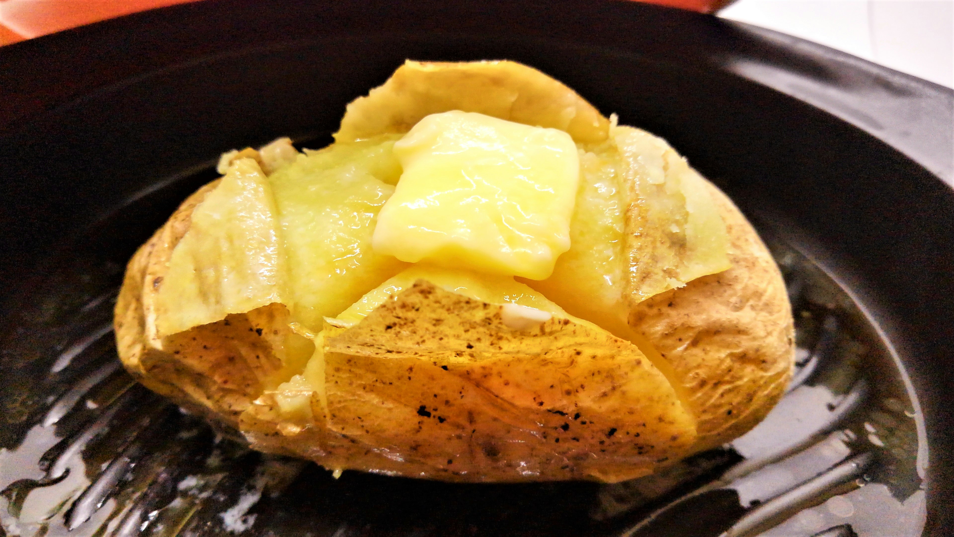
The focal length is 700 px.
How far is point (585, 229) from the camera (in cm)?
12.0
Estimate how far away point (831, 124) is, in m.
0.158
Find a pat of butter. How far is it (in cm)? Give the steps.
Location: (482, 195)
Edge pixels: (382, 206), (575, 189)
Size in the image = √((575 − 382)² + (206 − 189)²) = 194 px
True size ≈ 3.1 cm
Depth = focal length × true size ÷ size in the image = 700 × 3.1 ÷ 194 = 11.2 cm
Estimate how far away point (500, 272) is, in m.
0.109
